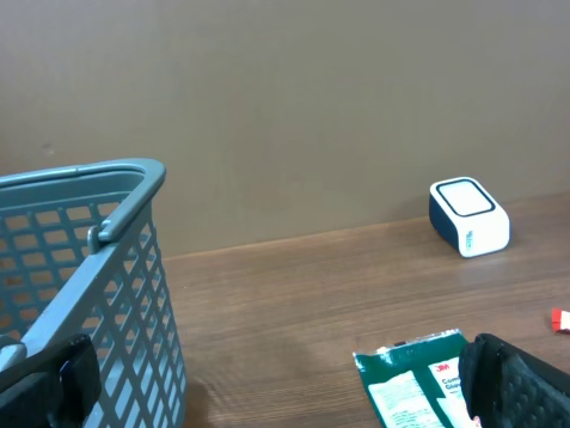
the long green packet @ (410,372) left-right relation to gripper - right
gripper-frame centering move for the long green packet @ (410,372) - right: 0.139 m, down: 0.272 m
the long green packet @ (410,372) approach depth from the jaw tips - 0.239 m
